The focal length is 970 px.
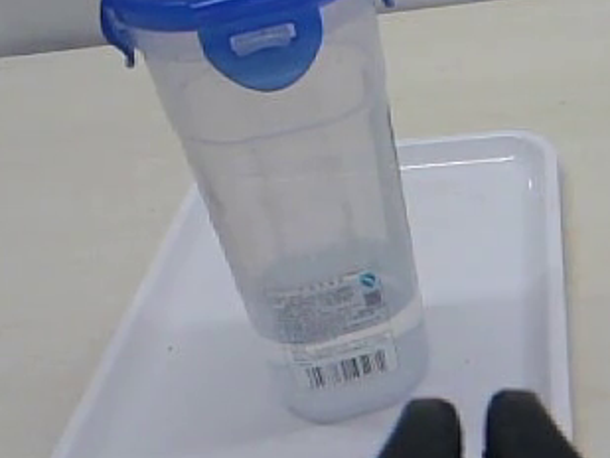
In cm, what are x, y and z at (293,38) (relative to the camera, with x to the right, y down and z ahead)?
(-0.3, -5.3, 27.6)

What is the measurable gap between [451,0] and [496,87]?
6.37 inches

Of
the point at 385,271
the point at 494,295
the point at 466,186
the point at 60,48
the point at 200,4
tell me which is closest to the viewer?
the point at 200,4

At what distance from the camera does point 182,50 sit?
27.7cm

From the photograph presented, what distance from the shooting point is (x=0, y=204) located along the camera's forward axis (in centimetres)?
59.7

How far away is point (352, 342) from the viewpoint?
361 mm

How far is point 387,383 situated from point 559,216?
12.9 cm

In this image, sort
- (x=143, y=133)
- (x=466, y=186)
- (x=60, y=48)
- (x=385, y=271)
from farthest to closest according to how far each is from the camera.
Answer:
(x=60, y=48) → (x=143, y=133) → (x=466, y=186) → (x=385, y=271)

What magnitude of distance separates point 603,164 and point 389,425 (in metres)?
0.207

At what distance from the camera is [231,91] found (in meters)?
0.286

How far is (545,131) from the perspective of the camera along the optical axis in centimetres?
54.1

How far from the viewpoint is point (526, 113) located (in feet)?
1.846

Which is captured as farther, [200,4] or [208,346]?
[208,346]

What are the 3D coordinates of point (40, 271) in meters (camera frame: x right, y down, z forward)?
(-0.135, 0.022, 0.528)

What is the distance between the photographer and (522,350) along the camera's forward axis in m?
0.395

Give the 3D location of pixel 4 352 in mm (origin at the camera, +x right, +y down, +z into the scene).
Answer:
(-137, 57, 475)

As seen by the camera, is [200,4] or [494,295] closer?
[200,4]

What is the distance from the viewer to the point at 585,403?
1.196 ft

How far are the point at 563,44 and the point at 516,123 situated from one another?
0.106 m

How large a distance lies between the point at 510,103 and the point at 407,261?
25.1 cm

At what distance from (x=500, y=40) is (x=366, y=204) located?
36.9 cm

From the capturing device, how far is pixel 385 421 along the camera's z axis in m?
0.380

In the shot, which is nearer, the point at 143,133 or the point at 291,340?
the point at 291,340
